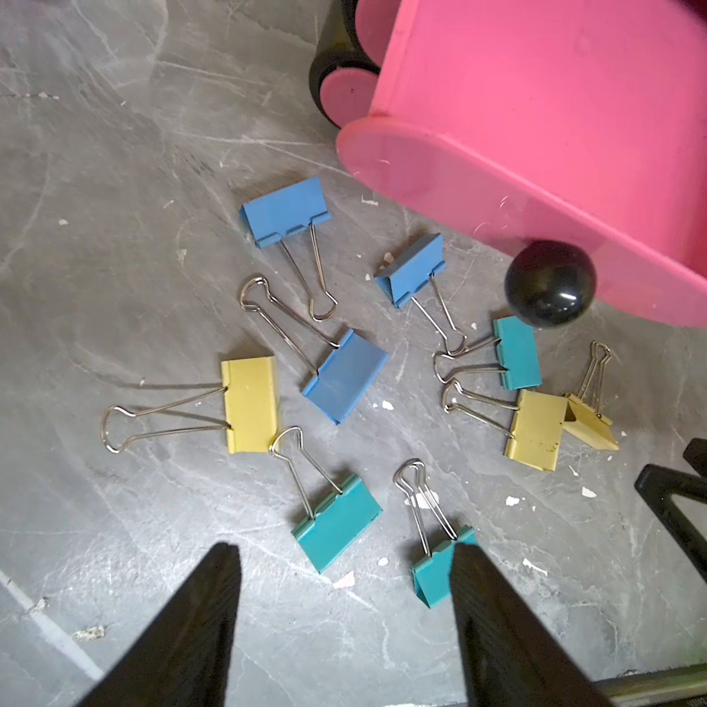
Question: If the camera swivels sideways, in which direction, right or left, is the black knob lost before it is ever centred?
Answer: left

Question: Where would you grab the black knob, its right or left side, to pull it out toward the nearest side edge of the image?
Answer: right

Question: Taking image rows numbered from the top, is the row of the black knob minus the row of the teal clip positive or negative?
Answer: negative

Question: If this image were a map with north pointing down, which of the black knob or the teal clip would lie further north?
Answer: the teal clip

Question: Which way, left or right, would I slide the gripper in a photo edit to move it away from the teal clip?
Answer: left

